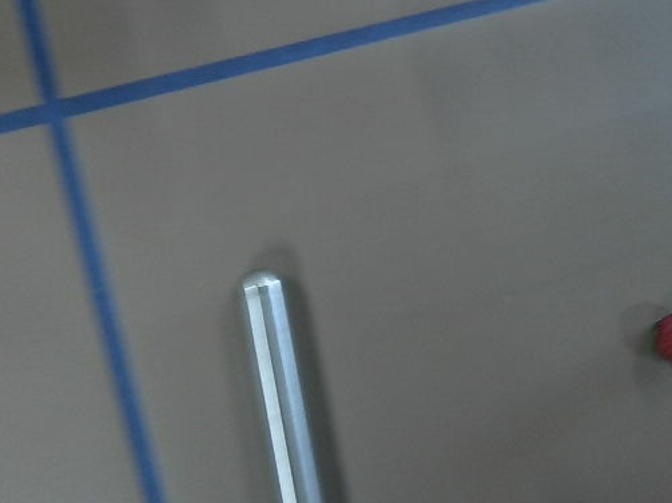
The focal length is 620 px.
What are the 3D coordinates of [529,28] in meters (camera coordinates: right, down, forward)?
(0.109, -0.126, 0.341)

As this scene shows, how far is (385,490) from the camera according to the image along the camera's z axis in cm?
33.5

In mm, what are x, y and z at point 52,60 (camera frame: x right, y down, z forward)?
(-144, -97, 319)

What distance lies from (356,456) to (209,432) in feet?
0.26

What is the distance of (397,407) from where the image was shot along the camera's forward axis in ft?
1.10

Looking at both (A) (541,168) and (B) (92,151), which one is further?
(A) (541,168)

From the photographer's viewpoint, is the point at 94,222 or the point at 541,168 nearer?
the point at 94,222

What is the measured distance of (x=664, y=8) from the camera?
34.8 cm

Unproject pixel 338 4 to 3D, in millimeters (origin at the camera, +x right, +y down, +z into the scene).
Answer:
(1, -134, 332)

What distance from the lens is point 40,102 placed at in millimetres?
319

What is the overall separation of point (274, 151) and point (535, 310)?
16.7 cm

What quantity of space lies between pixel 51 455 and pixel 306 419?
0.13 metres

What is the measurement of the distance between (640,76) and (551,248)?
4.48 inches

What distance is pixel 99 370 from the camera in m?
0.32

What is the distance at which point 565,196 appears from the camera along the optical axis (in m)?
0.34

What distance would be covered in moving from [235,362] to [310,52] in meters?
0.17

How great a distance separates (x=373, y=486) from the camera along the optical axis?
1.096 feet

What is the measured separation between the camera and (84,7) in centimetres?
32.0

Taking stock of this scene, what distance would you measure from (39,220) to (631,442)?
340 mm

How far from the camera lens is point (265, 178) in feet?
1.08

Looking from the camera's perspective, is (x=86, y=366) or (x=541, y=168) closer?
(x=86, y=366)
